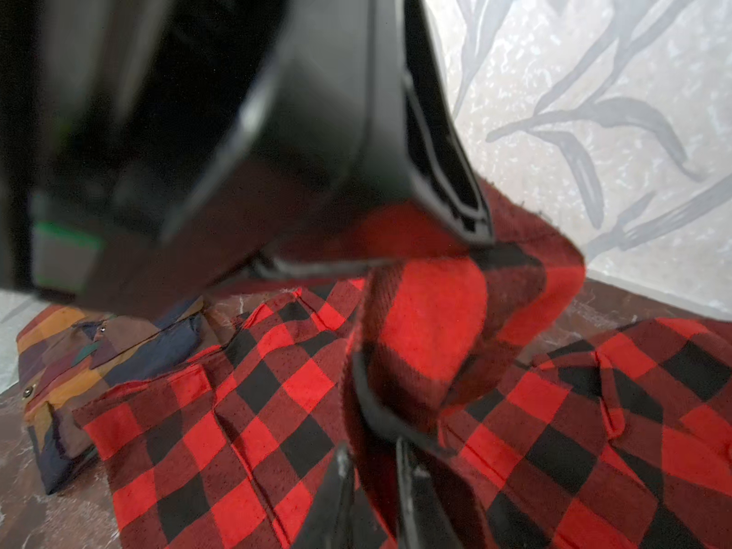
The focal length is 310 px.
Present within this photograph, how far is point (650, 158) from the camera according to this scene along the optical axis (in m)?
0.307

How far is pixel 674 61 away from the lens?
26.2 centimetres

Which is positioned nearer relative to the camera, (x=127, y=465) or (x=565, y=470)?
(x=565, y=470)

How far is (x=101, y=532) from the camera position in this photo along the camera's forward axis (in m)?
0.286

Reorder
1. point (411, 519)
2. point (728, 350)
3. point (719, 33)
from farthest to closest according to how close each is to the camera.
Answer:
point (728, 350) → point (719, 33) → point (411, 519)

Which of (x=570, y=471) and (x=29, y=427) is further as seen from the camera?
(x=29, y=427)

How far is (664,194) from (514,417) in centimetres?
26.9

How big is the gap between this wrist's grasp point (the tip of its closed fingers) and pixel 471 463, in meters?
0.215

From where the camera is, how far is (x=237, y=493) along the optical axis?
27.8cm

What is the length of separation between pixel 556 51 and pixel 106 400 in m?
0.564

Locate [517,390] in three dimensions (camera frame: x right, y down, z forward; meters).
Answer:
(0.145, 0.104, 0.292)

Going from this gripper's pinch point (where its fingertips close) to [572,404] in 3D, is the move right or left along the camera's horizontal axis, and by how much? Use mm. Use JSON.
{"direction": "right", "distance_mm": 185}

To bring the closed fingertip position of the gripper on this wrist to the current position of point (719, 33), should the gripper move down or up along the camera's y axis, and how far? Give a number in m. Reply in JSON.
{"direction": "up", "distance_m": 0.227}

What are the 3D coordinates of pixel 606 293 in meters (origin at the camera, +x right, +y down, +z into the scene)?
(0.282, 0.020, 0.356)

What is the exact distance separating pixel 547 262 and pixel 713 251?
0.371 meters

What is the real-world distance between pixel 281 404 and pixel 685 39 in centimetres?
46.9

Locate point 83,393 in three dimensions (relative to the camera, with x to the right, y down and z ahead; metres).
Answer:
(-0.333, 0.131, 0.369)

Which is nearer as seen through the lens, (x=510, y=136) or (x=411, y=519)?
(x=411, y=519)

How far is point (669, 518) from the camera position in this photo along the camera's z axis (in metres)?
0.211

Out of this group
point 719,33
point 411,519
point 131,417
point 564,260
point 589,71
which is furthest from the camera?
point 131,417

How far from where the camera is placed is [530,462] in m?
0.250

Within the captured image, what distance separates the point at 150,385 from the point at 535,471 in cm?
38.7

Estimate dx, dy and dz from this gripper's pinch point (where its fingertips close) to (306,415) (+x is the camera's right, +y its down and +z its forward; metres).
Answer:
(-0.060, 0.083, 0.220)

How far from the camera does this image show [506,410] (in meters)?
0.276

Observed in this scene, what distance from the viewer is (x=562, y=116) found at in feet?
1.105

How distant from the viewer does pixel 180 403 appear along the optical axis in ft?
1.146

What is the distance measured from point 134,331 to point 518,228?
0.480 m
